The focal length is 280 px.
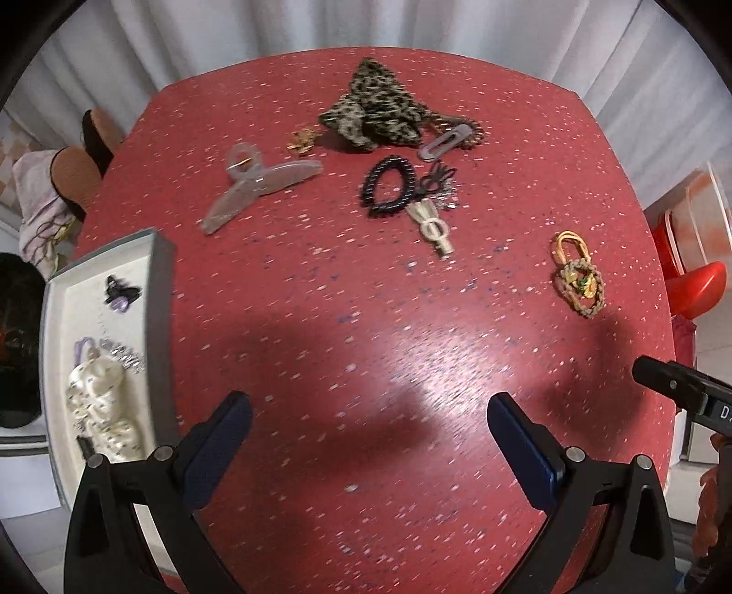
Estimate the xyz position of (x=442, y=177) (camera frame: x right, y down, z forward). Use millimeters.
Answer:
(64, -117, 221)

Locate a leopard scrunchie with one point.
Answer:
(373,109)

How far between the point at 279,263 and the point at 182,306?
0.091m

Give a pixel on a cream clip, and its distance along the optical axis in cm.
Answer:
[435,229], 20.5 cm

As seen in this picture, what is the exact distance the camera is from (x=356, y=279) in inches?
7.84

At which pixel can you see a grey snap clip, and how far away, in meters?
[447,141], 0.221 meters

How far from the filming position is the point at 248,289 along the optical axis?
197mm

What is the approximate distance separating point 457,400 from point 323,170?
21.3 centimetres

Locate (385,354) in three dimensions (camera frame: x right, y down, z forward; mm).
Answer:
(11, 28, 188)

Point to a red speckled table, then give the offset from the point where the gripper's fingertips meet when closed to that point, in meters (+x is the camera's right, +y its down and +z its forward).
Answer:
(366, 366), offset (-0.002, 0.001, 0.055)

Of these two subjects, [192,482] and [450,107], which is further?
[450,107]

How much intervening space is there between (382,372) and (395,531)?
0.399ft

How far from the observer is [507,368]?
18.6cm

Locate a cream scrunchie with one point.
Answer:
[101,403]

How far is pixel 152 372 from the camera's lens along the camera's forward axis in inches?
6.10

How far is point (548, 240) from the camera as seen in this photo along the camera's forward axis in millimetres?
211

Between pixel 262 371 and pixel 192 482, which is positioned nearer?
pixel 192 482

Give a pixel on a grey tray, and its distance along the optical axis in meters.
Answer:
(159, 292), 0.177 meters

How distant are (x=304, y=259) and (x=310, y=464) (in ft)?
0.478

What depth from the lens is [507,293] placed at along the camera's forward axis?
19.9 cm

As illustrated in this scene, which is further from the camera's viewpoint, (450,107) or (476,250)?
(450,107)

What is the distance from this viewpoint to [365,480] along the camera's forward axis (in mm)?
168

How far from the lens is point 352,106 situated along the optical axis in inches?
7.84
